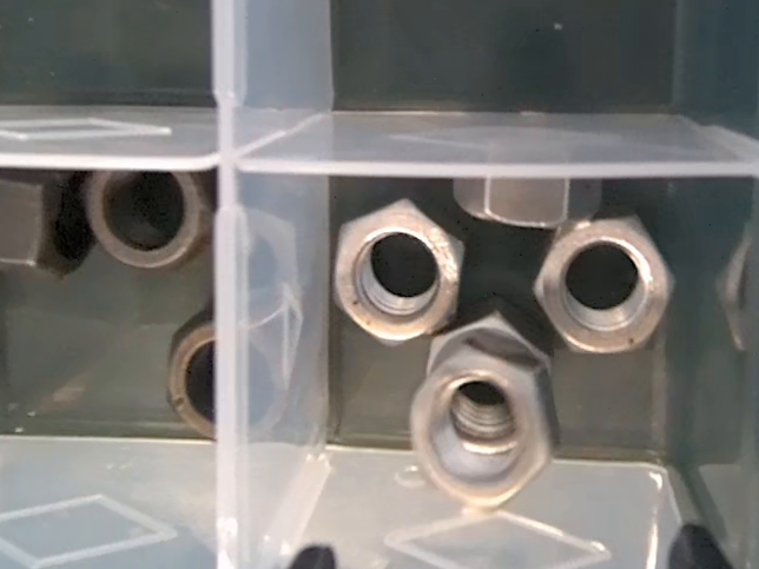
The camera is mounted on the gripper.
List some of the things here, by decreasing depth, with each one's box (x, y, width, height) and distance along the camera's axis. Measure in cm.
silver hex nut: [332, 198, 131, 144]; 15.8 cm
dark metal nut: [84, 170, 132, 100]; 15.5 cm
silver hex nut: [535, 216, 139, 137]; 15.5 cm
dark metal nut: [166, 307, 50, 131]; 15.4 cm
silver hex nut: [409, 306, 148, 202]; 14.7 cm
silver hex nut: [454, 178, 147, 49]; 13.7 cm

